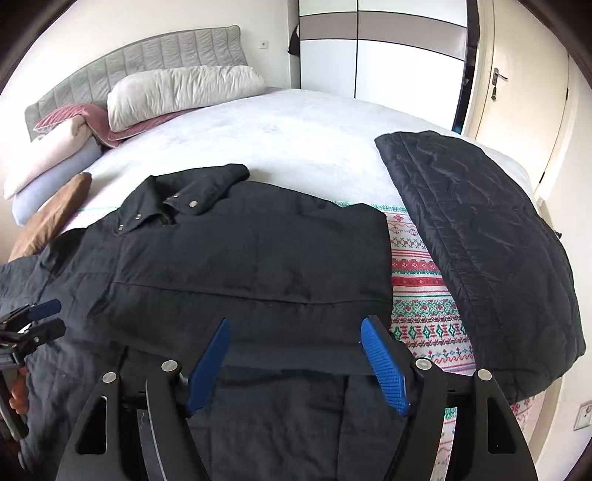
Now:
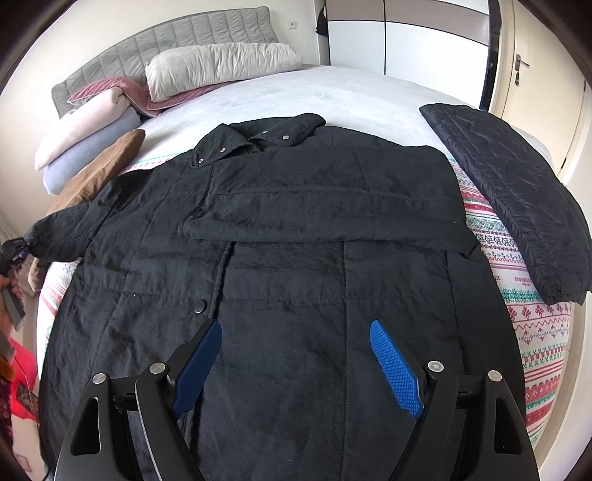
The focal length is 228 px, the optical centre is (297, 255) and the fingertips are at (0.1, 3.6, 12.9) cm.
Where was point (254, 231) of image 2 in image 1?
[137, 340]
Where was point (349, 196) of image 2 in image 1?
[228, 304]
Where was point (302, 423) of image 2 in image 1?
out of view
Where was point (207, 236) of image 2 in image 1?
[107, 333]
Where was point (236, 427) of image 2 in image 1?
out of view
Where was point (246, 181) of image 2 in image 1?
[143, 268]
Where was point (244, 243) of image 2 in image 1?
[133, 349]
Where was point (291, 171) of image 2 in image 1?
[184, 258]
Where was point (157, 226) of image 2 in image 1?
[78, 306]
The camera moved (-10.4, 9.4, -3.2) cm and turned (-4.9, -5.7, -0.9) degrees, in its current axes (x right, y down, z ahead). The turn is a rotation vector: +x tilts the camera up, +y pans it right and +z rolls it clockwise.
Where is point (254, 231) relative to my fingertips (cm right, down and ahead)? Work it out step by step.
In image 1: (137, 340)
Lens distortion: too large to triangulate
Depth ~ 24.3 cm
Right of the camera = (x - centre x) * depth / focal length = (254 - 297) * 24.3 / 228 = -4.6 cm
Down from the camera = (y - centre y) * depth / focal length = (231 - 255) * 24.3 / 228 = -2.6 cm
From the fingertips = (right, down, depth) - fingertips = (-4.6, -2.6, 24.3) - (0.1, 3.6, 12.9) = (-4.7, -6.2, 11.4) cm
Is that point where the fingertips would close? no
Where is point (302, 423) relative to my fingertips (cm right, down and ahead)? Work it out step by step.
In image 1: out of view, so can't triangulate
Depth ~ 13.6 cm
Right of the camera ~ 0.4 cm
Down from the camera ~ 12.5 cm
From the fingertips = (right, down, depth) - fingertips = (0.4, 12.5, 13.6) - (0.1, 3.6, 12.9) = (0.3, 8.9, 0.7) cm
Is that point where the fingertips would close? no
